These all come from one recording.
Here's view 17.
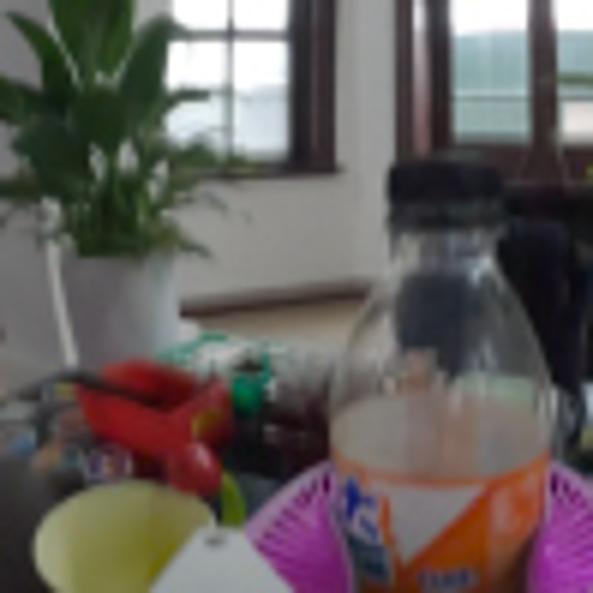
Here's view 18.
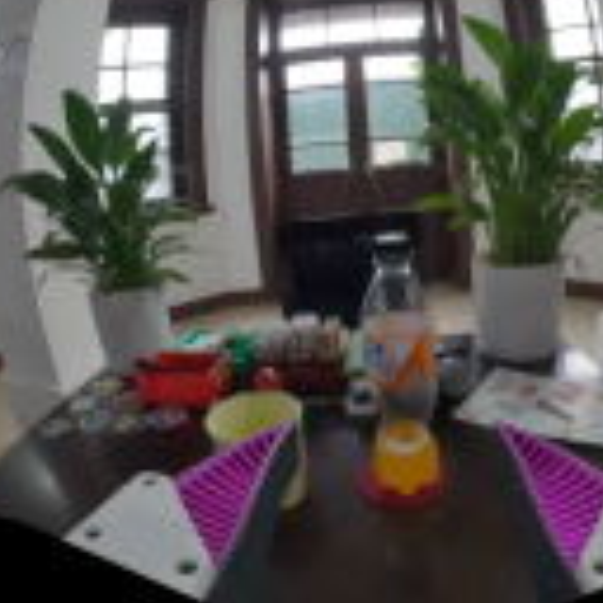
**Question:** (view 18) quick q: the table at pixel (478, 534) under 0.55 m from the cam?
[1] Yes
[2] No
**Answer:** [1] Yes

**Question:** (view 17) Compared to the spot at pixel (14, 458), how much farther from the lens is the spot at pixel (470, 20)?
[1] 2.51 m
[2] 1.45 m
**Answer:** [1] 2.51 m

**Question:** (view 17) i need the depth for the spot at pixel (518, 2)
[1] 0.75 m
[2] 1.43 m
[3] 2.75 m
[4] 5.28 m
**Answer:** [3] 2.75 m

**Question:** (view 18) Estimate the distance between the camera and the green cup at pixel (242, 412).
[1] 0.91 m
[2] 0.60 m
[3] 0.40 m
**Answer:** [3] 0.40 m

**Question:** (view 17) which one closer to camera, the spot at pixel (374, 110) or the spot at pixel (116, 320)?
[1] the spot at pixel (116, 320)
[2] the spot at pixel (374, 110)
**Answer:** [1] the spot at pixel (116, 320)

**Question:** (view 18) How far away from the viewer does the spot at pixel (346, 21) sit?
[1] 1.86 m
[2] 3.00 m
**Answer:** [2] 3.00 m

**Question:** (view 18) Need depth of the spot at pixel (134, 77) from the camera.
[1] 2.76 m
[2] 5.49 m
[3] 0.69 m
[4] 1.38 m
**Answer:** [1] 2.76 m

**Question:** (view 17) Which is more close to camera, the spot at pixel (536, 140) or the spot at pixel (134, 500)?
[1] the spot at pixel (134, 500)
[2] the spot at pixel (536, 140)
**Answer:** [1] the spot at pixel (134, 500)

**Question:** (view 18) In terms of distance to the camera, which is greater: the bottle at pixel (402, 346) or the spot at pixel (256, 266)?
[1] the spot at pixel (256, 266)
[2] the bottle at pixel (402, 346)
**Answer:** [1] the spot at pixel (256, 266)

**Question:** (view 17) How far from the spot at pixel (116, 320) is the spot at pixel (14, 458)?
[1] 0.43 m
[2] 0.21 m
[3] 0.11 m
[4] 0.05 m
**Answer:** [2] 0.21 m

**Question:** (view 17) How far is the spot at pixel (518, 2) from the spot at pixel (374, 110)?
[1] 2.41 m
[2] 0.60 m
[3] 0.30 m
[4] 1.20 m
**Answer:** [4] 1.20 m

